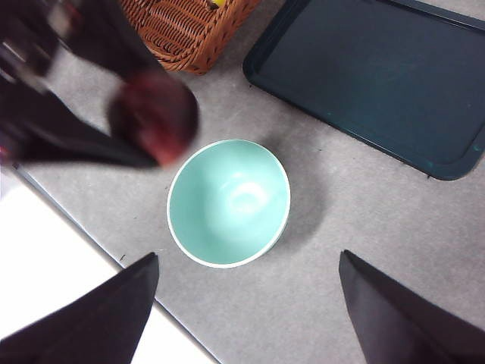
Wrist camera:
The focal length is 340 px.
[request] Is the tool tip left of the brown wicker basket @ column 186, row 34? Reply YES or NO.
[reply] NO.
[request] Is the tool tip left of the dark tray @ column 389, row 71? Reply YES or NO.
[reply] YES.
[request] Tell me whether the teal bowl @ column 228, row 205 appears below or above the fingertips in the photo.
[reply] In the photo, the teal bowl @ column 228, row 205 is above the fingertips.
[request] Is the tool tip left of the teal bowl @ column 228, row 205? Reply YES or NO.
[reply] NO.
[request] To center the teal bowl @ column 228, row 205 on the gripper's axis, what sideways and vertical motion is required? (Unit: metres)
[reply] Move the gripper 0.022 metres left and 0.086 metres down.
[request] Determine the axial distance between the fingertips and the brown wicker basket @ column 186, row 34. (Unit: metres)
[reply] The brown wicker basket @ column 186, row 34 is 0.391 metres ahead.
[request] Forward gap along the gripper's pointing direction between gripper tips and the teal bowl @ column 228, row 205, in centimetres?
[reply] Approx. 23.0 centimetres.
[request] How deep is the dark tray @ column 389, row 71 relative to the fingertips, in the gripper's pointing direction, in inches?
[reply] 10.6 inches more.
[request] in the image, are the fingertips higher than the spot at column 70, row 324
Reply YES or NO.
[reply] YES.
